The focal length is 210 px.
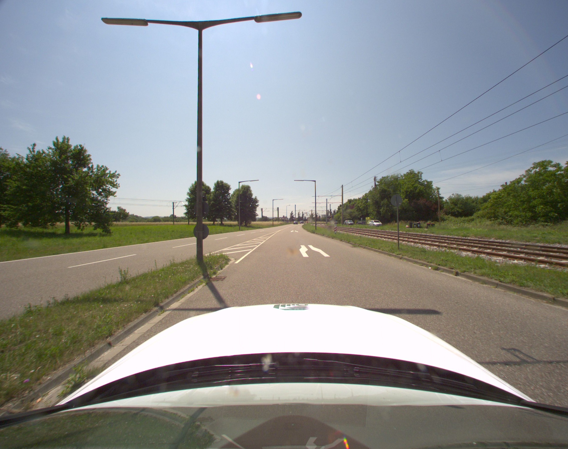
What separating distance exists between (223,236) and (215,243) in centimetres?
663

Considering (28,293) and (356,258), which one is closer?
(28,293)

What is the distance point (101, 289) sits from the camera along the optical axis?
174 inches

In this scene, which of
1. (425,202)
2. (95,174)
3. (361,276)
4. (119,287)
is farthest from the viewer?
(425,202)

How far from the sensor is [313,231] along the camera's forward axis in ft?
109

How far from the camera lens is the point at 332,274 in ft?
20.6

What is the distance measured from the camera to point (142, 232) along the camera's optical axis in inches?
1087

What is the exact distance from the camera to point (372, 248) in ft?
39.3

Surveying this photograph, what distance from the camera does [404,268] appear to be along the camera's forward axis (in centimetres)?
700

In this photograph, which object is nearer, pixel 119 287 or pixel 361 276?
pixel 119 287

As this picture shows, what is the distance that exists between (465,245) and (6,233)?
33769 mm

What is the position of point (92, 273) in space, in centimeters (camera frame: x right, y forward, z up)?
(-620, 675, -157)

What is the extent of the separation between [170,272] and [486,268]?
8.84 metres

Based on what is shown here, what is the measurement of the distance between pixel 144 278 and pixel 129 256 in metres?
5.83

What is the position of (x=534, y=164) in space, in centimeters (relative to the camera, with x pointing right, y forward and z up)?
(3124, 2692, 727)

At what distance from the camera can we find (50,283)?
5726 millimetres

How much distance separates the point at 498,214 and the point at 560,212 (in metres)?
14.1

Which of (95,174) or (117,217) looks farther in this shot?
(117,217)

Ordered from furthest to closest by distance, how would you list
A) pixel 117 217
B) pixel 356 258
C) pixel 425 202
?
pixel 117 217 > pixel 425 202 > pixel 356 258

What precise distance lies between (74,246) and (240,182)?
88.1 ft

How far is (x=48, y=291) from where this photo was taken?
16.3 feet

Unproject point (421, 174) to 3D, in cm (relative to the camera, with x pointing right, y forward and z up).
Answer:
(3283, 5217, 1179)

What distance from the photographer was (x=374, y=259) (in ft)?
29.4
